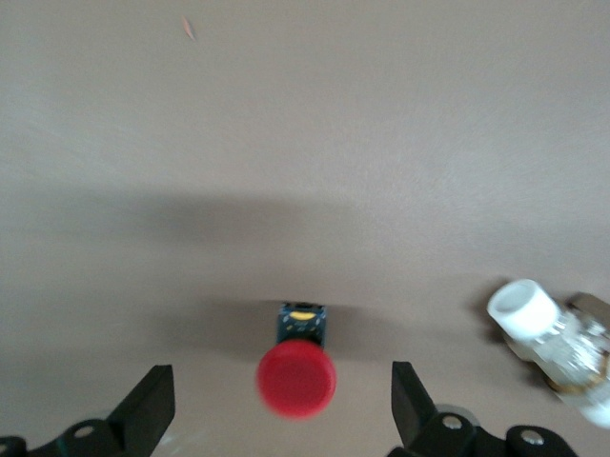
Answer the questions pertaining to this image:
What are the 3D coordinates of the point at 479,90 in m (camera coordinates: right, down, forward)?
(0.110, -0.091, 0.234)

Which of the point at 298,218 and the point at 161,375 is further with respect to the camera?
the point at 298,218

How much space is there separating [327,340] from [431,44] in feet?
0.671

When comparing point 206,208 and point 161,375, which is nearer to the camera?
point 161,375

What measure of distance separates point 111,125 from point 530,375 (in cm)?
33.0

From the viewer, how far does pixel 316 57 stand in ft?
0.765

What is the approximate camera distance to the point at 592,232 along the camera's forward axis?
24.2 centimetres

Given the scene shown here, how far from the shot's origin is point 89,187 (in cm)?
24.4

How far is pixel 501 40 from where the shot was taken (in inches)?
9.07

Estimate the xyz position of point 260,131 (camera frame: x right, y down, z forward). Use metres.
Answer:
(-0.031, -0.065, 0.239)

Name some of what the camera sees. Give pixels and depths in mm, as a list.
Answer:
- red button (296,378): 177 mm

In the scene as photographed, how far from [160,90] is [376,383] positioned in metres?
0.244

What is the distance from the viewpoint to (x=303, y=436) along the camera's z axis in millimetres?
261

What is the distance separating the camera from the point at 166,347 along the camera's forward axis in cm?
25.6

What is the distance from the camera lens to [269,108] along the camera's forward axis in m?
0.237

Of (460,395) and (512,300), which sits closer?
(512,300)

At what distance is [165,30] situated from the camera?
0.763 feet

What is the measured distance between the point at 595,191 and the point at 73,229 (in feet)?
1.137
